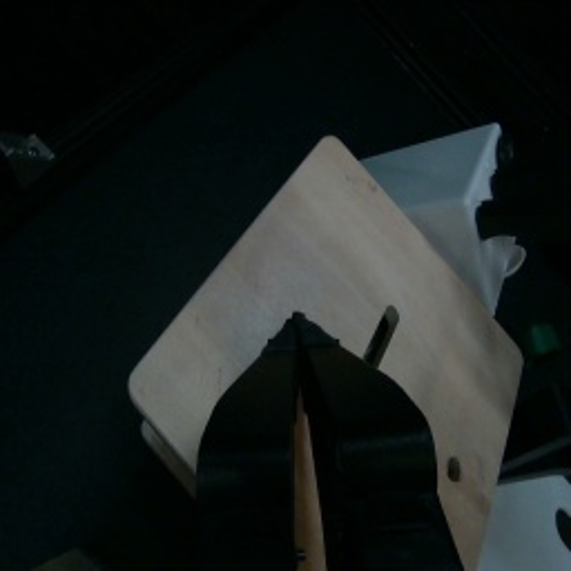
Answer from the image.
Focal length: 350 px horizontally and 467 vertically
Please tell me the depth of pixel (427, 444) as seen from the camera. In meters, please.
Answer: 0.073
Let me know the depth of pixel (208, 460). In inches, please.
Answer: 2.8
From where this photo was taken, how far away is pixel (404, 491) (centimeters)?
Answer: 7.1
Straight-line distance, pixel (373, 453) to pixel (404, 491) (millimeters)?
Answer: 9
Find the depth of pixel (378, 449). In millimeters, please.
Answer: 72
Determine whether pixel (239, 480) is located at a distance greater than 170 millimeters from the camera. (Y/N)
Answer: N.
